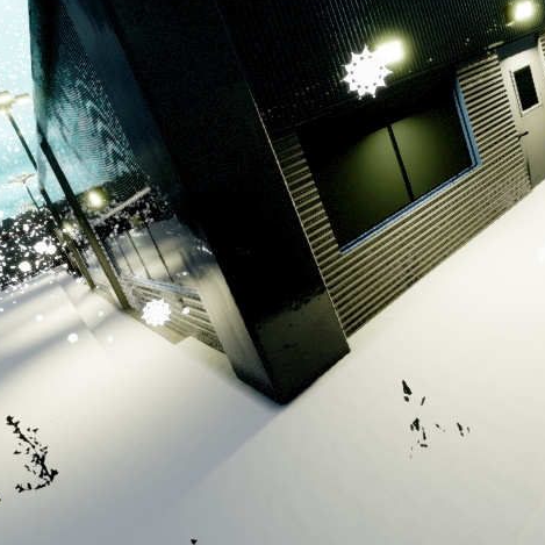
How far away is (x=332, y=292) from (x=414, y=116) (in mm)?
2771

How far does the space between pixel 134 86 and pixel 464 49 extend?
496 cm

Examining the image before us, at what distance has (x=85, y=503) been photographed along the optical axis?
3.37 meters

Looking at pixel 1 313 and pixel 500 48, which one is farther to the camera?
pixel 1 313

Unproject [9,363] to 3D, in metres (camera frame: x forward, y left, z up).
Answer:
(9.38, 6.86, -2.35)

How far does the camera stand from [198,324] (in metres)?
5.54

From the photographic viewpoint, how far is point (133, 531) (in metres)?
2.89

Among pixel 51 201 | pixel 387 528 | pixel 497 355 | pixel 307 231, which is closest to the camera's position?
pixel 387 528

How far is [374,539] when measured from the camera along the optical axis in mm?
2240

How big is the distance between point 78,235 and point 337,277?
12.7 meters

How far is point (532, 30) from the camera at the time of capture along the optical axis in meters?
6.45

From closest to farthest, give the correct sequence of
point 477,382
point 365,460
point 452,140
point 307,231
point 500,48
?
point 365,460 → point 477,382 → point 307,231 → point 452,140 → point 500,48

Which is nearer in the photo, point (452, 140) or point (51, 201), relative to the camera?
point (452, 140)

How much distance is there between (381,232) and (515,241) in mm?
1867

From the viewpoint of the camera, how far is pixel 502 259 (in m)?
4.69

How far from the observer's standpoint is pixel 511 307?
3739mm

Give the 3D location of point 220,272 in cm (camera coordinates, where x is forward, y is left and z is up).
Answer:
(330, 48, 1)

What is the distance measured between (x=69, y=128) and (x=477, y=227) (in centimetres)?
705

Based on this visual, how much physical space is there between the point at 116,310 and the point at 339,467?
969 cm

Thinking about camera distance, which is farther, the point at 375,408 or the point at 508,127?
the point at 508,127

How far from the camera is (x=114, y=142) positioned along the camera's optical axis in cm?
467

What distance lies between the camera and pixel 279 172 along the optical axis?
3.50 m

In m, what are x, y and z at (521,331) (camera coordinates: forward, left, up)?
(3.39, -2.10, -0.49)
